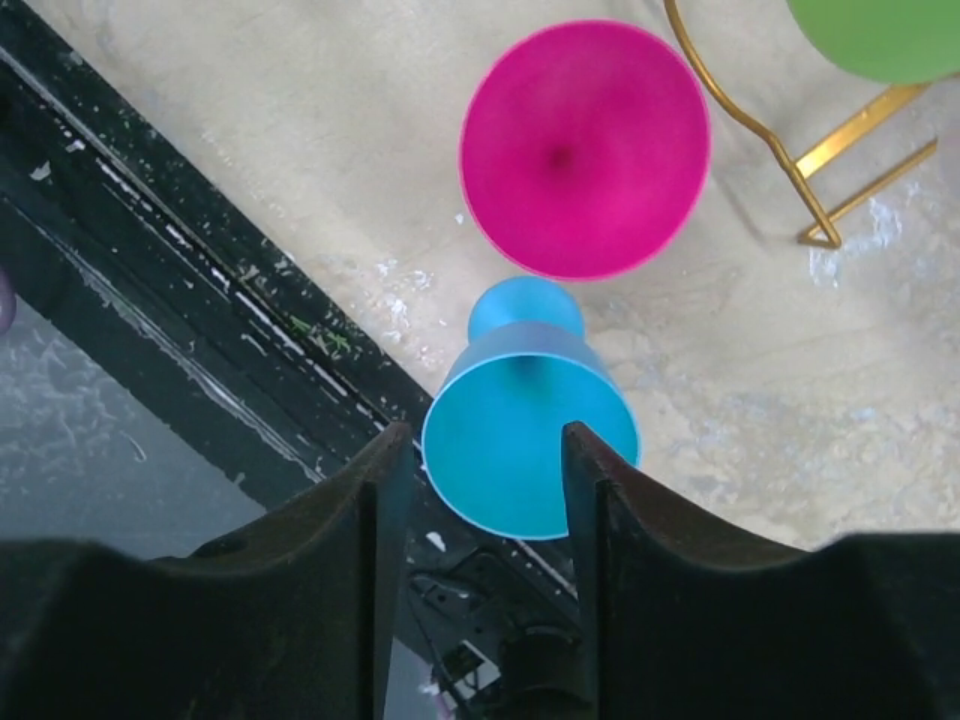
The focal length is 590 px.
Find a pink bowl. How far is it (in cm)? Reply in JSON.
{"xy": [585, 141], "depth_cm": 27.4}
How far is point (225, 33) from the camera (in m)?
0.34
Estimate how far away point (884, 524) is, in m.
0.42
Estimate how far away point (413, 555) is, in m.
0.44
